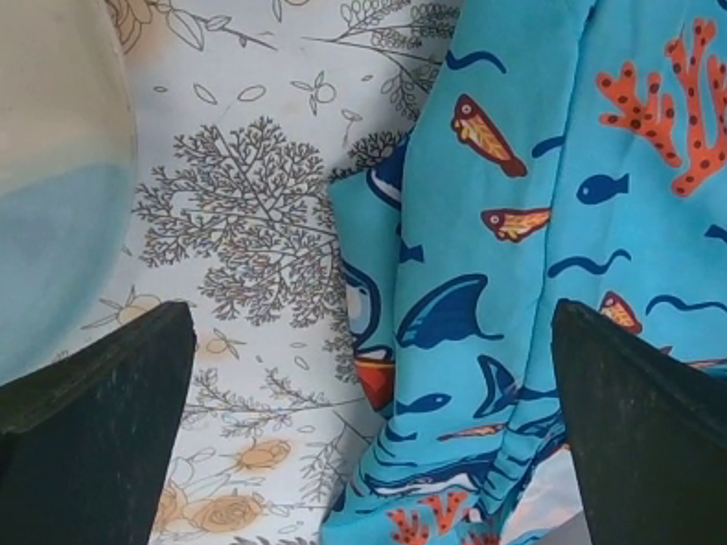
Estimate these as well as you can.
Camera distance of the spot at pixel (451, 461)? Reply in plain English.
The camera is 26.7 centimeters from the spot at pixel (451, 461).
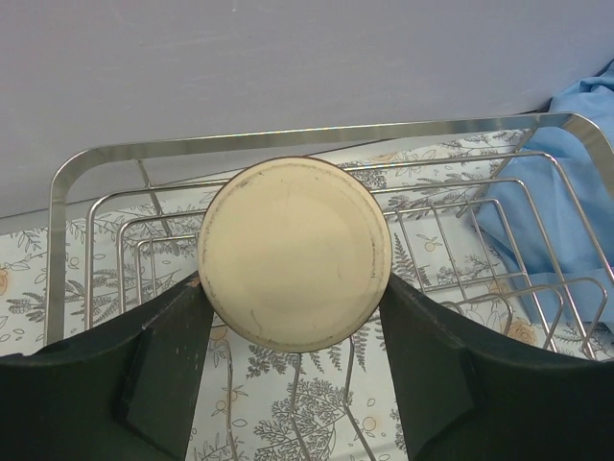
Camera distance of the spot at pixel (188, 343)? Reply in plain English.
The camera is 11.4 centimeters from the spot at pixel (188, 343).
